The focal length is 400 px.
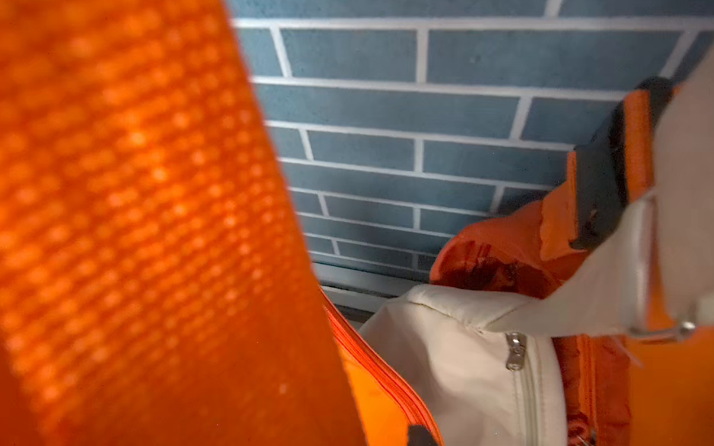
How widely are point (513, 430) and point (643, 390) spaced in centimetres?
8.9

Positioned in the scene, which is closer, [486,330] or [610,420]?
[486,330]

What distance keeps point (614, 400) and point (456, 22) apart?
0.870ft

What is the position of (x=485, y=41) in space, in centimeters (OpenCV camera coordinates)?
(7.1, -9.5, 23.2)

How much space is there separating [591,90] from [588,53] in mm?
24

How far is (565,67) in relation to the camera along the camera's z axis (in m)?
0.238

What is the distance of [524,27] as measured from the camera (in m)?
0.223

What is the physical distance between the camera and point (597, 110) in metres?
0.255

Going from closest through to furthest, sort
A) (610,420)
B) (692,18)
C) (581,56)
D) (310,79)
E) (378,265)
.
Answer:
1. (692,18)
2. (581,56)
3. (310,79)
4. (610,420)
5. (378,265)

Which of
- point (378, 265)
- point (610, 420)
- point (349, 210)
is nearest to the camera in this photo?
point (610, 420)

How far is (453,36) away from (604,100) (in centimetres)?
9.6

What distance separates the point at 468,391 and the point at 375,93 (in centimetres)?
20.9

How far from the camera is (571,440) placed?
307mm

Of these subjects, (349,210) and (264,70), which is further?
(349,210)

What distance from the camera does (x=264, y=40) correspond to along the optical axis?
25.6 cm

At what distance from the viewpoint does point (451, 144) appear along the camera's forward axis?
0.985ft

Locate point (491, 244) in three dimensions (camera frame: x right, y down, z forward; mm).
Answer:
(87, 13, 274)

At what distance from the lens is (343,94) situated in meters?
0.281

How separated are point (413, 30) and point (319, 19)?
5.6 centimetres

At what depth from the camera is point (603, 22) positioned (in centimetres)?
21.4

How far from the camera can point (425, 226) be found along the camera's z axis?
1.293 feet

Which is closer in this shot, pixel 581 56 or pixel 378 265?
pixel 581 56

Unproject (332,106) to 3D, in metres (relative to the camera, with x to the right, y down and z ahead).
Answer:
(-0.019, -0.080, 0.291)
